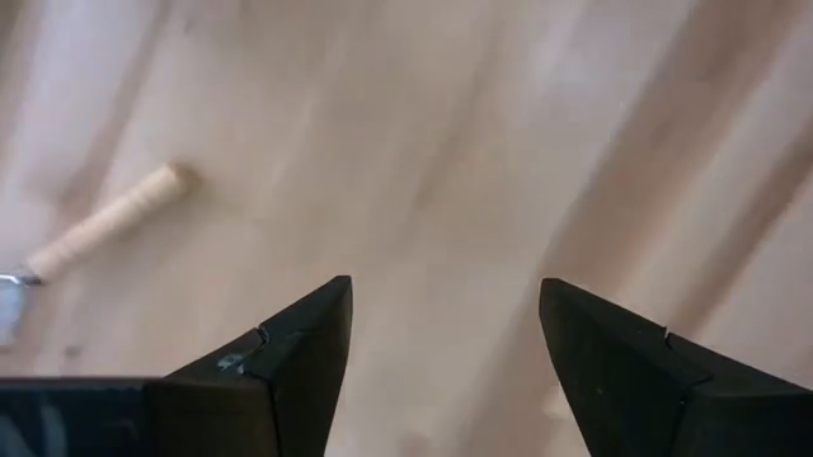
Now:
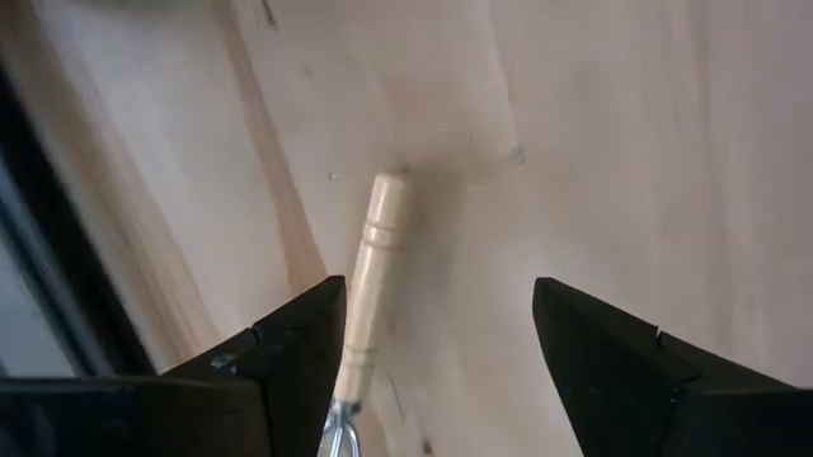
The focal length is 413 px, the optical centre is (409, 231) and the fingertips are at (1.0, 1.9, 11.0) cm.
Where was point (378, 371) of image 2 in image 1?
[79, 274]
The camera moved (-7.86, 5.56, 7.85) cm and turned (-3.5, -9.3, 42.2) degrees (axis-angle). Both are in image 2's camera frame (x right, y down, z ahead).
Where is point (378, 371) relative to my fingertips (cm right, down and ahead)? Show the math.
Match in image 1: (79, 274)
Lens distortion: small
Without the rotation = (79, 274) rotated by (3.5, 9.3, -42.2) degrees = (267, 413)
Disparity in x = 267 − 378 = -111 px
Pixels from centre = 267 − 409 = -142 px
Depth = (focal length × move right − pixels from centre × move ahead) ÷ disparity = (413 × (-7.86) − (-142) × 7.85) ÷ (-111) = (-3246.18 − (-1114.7)) ÷ (-111) = -2131.48 ÷ (-111) = 19.2 cm
Right of the camera = (x − centre x) × depth ÷ focal length = (378 − 409) × 19.2 ÷ 413 = -1.4 cm
Down from the camera = (y − centre y) × depth ÷ focal length = (371 − 231) × 19.2 ÷ 413 = 6.5 cm
From the fingertips = (right, down, depth) − fingertips = (-1.4, 6.5, 19.2) − (1.0, 1.9, 11.0) = (-2.4, 4.6, 8.2) cm
Between the fingers? no
